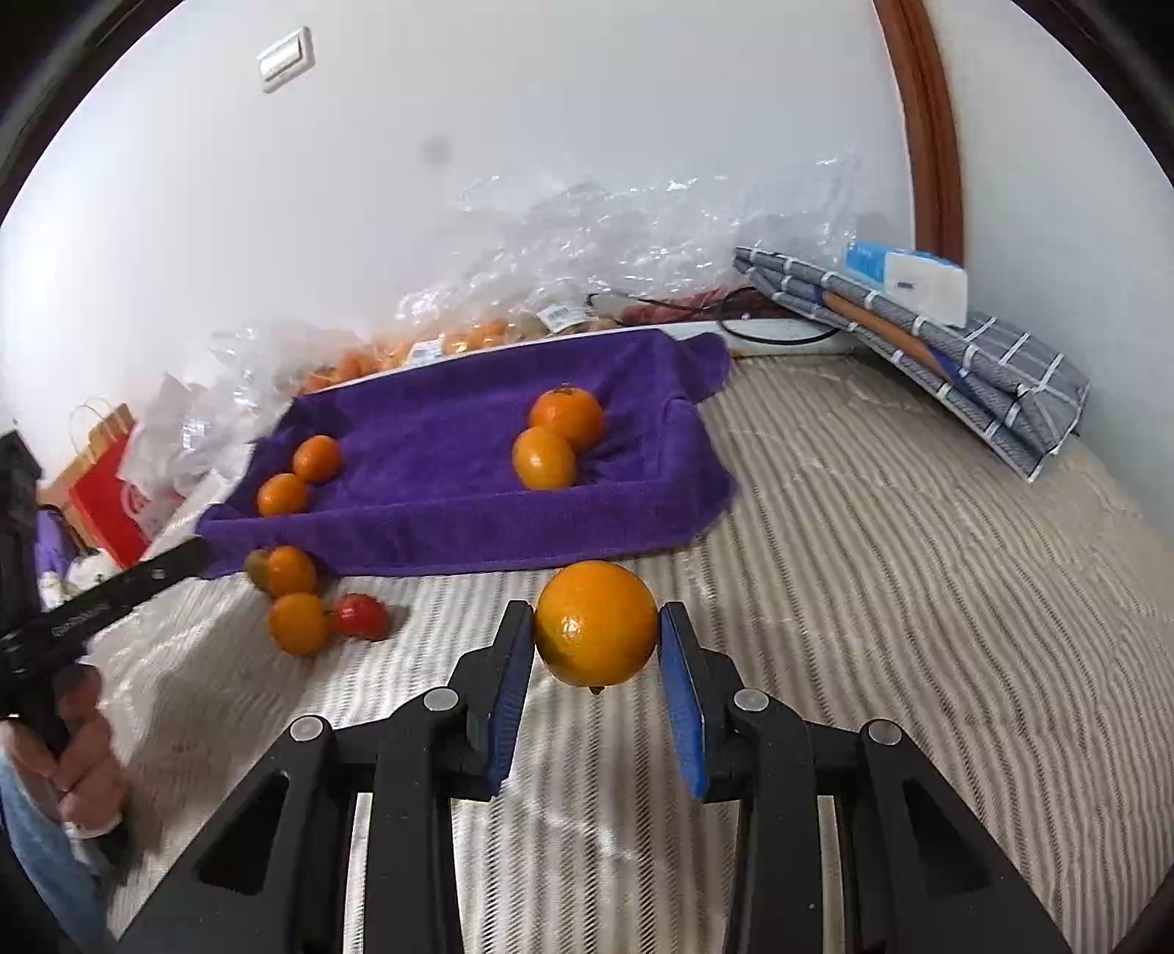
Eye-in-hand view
Q1. Suppose a leash fixed at the camera lets a toy go as far as the red fruit at x=360, y=614 at most. Could the toy get to the orange at x=596, y=627? Format: JSON
A1. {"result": "yes"}

Q2. To touch the red fruit at x=360, y=614 and then the orange at x=596, y=627, should the gripper travel to the left or right? Format: JSON
A2. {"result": "right"}

Q3. Does a tool sliding straight from the red fruit at x=360, y=614 to the orange at x=596, y=627 move toward the image's left edge? Format: JSON
A3. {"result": "no"}

